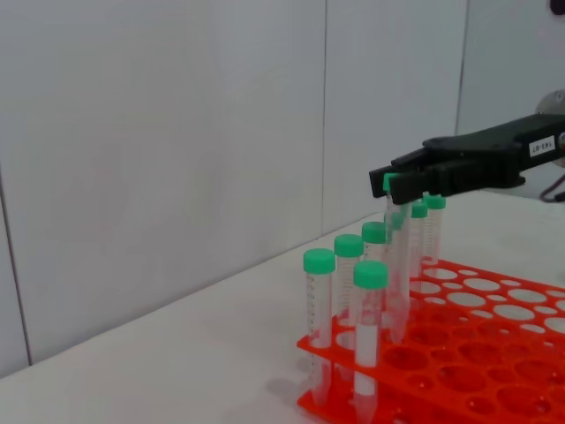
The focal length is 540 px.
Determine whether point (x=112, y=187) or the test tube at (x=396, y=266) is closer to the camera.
test tube at (x=396, y=266)
